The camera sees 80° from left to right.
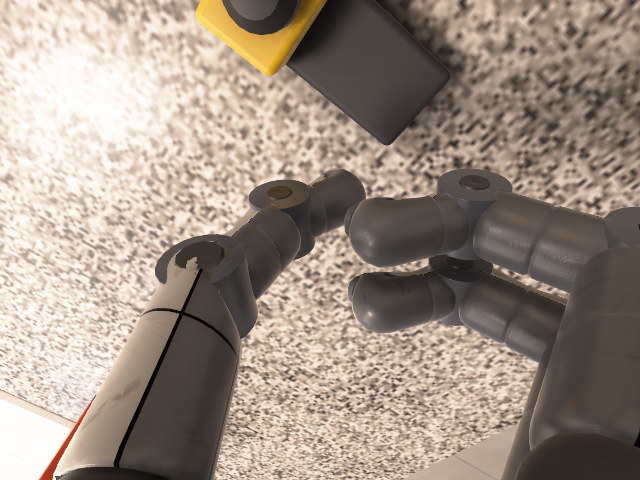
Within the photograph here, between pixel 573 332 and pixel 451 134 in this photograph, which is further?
pixel 451 134

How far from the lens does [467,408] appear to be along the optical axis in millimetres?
262

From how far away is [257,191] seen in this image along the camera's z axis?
0.112 m

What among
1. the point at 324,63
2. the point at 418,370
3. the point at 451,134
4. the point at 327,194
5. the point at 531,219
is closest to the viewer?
the point at 531,219

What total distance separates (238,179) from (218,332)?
0.124 m

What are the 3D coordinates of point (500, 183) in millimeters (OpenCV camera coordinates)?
(41, -13, 85)

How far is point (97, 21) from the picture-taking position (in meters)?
0.152

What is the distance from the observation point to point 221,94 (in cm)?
16.3

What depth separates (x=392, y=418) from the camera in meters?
0.276

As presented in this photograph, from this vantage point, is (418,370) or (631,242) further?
(418,370)

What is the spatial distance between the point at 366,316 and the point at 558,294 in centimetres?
16.0

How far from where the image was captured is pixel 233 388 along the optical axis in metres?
0.071

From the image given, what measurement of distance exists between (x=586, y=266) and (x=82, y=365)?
316 millimetres

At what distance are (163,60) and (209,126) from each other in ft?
0.102

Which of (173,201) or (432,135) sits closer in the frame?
(432,135)

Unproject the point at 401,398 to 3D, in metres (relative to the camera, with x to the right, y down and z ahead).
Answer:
(0.057, 0.110, 0.263)

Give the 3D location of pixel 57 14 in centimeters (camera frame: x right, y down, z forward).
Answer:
(-10.6, -9.1, 15.2)

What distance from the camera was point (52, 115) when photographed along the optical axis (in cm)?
17.5

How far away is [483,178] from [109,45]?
0.517 feet

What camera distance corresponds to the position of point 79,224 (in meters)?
0.207

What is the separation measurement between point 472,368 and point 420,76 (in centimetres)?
18.4

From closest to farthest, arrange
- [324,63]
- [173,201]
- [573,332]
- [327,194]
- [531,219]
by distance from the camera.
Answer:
[573,332] → [531,219] → [327,194] → [324,63] → [173,201]

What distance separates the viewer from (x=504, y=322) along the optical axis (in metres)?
0.088
